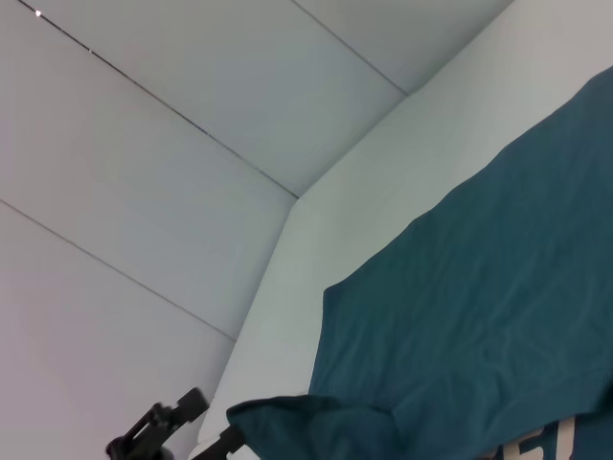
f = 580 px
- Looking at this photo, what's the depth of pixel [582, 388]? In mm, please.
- About 358mm.
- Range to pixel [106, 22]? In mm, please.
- Maybe 1081mm.
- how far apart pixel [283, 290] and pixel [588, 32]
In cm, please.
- Just about 60.4cm.
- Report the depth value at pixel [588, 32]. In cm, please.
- It's 62.2cm away.
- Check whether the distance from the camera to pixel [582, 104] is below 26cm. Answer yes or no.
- No
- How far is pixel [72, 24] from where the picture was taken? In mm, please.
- 1093mm, roughly.
